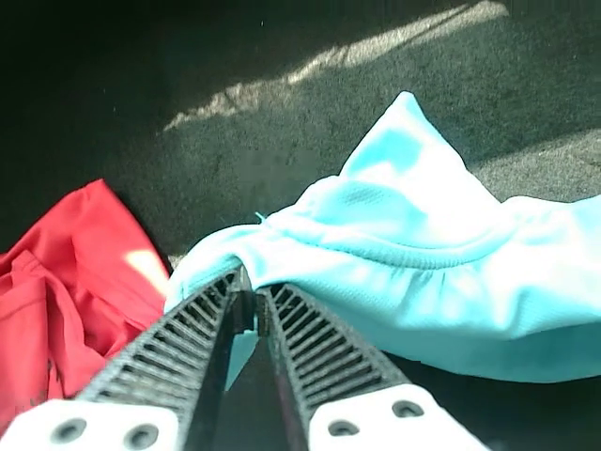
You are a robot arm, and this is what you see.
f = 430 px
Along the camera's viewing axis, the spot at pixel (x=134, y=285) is 330 mm out.
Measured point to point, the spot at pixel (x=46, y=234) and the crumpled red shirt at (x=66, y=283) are 45 mm apart.
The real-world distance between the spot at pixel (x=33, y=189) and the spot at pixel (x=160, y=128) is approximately 131 mm.
